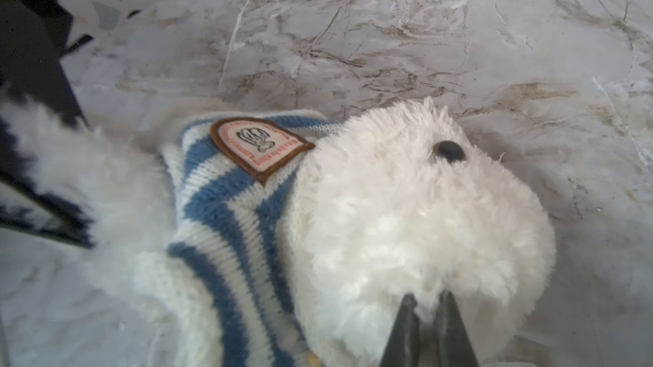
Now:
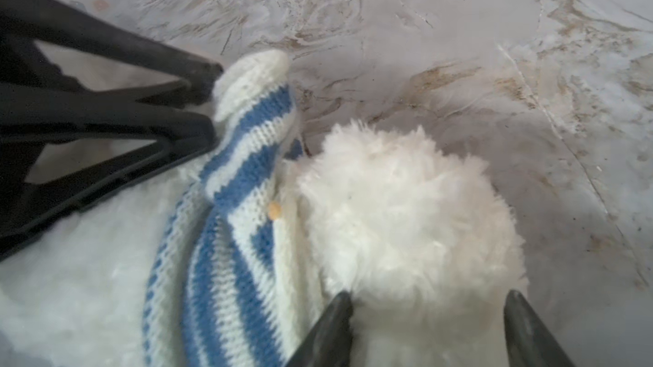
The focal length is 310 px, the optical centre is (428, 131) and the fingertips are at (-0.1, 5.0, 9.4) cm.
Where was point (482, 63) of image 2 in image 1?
[577, 89]
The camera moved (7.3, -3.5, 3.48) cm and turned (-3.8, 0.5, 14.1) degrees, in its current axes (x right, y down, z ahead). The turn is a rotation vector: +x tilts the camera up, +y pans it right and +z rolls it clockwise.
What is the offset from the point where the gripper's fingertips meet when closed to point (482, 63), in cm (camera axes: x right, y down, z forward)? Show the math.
Same point in image 1: (577, 89)
Lens distortion: small
With the camera's turn undone = (577, 89) rotated by (3.8, -0.5, -14.1) degrees = (559, 33)
Shift in x = 559 - 482 = 77 px
Pixels from centre = 559 - 428 = 131 px
Depth = (focal length · move right - pixels from centre · move ahead) / shift = (310 · 7.3 - 131 · 3.48) / 77 = (2263 - 455.88) / 77 = 1807.12 / 77 = 23.5 cm
Right of the camera ≈ 4.1 cm
Down from the camera ≈ -4.8 cm
Offset = (right, down, depth) - fingertips = (4.1, -4.8, 23.5) - (-0.1, 5.0, 9.4) = (4.2, -9.8, 14.1) cm
Between the fingers? no
